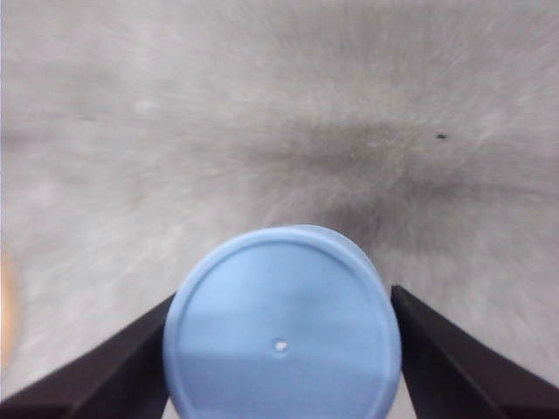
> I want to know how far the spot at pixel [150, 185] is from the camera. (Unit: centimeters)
It's about 25.1 centimeters away.
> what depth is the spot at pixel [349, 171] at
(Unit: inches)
Looks like 9.2 inches.
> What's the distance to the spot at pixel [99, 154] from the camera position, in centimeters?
It's roughly 25.9 centimeters from the lens.
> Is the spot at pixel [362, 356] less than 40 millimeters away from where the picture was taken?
No
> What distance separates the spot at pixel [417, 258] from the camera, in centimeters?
Roughly 22.1 centimeters from the viewpoint.
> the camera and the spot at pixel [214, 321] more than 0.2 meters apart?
No
